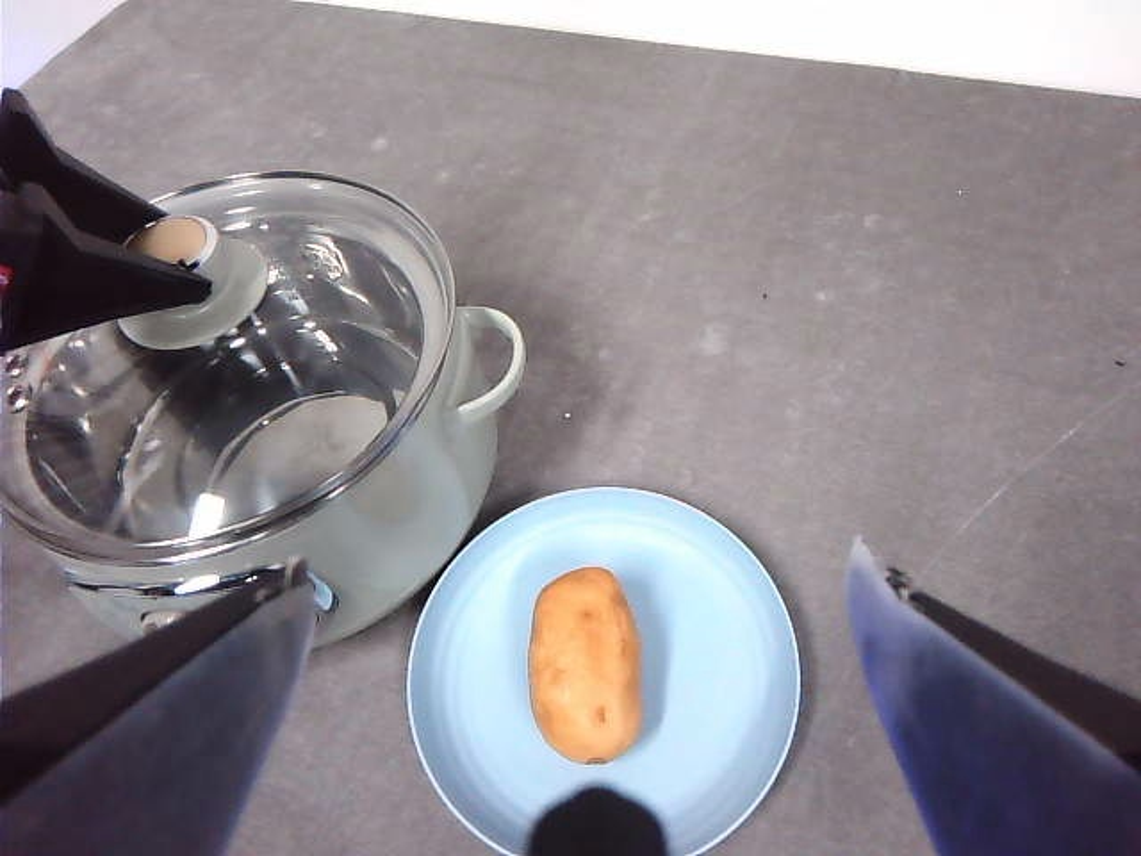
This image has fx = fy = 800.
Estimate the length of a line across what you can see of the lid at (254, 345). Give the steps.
Real span ≈ 23.9 cm
Edge pixels: (54, 548), (396, 202)
Span in the image = √((396 − 54)² + (548 − 202)²) = 486 px
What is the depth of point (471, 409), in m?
0.39
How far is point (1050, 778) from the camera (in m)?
0.08
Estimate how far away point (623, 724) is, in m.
0.38
